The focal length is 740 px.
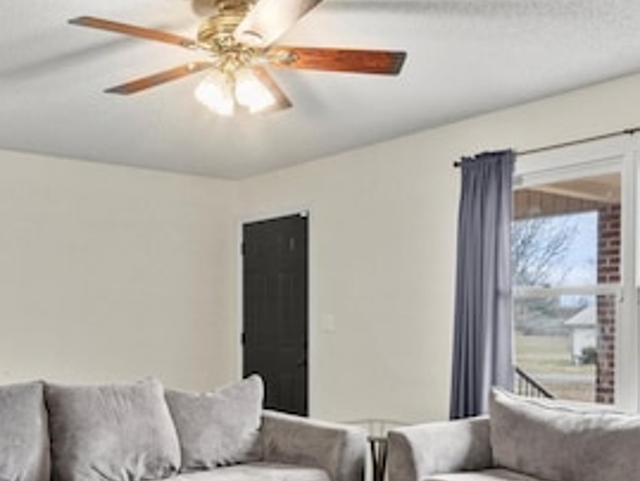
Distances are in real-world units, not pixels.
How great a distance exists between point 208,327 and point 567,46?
12.2 ft

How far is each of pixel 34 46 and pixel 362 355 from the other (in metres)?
2.92

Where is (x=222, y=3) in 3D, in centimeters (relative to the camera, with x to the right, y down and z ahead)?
(-36, -84, 279)

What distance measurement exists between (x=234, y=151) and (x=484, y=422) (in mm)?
2626

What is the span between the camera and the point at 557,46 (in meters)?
3.50

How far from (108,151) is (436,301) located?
8.21ft

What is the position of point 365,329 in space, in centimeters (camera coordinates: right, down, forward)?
(29, 62, 513)

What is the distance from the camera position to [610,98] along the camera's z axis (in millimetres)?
4019

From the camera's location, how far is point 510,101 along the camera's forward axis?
14.2ft

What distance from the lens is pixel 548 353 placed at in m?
4.26

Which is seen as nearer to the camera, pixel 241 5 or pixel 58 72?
pixel 241 5

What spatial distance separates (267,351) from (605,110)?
307cm

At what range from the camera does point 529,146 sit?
4335mm

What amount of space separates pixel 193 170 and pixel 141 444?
310 cm

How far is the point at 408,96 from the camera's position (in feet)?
13.6

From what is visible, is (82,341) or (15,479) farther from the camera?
(82,341)

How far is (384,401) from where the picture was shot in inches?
194

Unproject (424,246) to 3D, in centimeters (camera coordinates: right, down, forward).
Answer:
(64, 5, 479)

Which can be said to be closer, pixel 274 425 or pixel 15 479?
pixel 15 479

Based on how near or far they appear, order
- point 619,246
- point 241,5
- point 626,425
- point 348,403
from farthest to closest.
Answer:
point 348,403 > point 619,246 > point 626,425 > point 241,5

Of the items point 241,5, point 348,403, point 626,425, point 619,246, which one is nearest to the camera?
point 241,5

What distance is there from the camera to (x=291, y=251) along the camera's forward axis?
228 inches

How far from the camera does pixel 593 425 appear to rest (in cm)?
341
